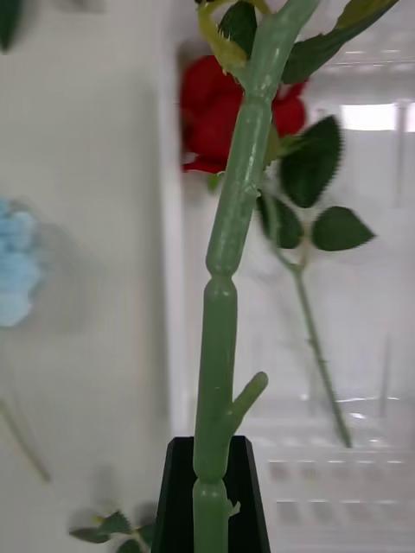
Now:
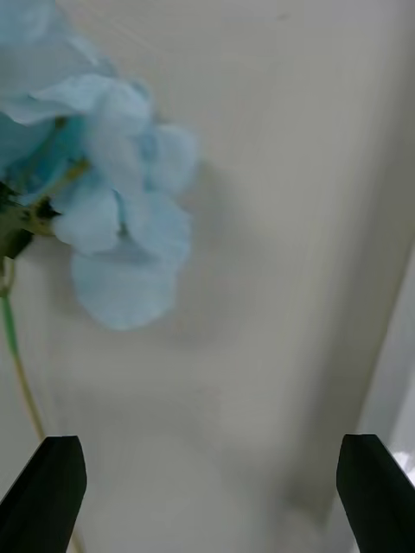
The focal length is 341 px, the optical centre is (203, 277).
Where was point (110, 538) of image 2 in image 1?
[68, 461]
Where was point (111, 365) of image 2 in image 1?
[40, 352]
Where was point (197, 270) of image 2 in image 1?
[72, 286]
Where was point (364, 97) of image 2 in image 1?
[133, 171]
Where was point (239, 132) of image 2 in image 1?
[72, 205]
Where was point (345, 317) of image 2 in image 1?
[161, 294]
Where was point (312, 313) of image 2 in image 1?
[142, 296]
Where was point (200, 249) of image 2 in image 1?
[70, 274]
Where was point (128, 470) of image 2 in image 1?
[66, 415]
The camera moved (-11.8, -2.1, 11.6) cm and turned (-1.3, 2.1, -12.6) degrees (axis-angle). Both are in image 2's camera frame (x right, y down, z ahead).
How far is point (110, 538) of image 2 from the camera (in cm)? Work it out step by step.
Match in image 1: (68, 461)
Lens distortion: too large to triangulate
Depth by eye ≈ 19.9 cm
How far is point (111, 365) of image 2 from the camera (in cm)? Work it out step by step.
Match in image 1: (40, 352)
Lens distortion: small
With the camera's turn undone = (40, 352) rotated by (1.3, -2.1, 12.6) degrees = (13, 306)
Disparity in x = 13 - 111 = -98 px
Pixels from centre = 13 - 203 = -190 px
Depth = (focal length × move right - pixels from centre × move ahead) / disparity = (341 × (-11.8) - (-190) × 11.6) / (-98) = (-4023.8 - (-2204)) / (-98) = -1819.8 / (-98) = 18.6 cm
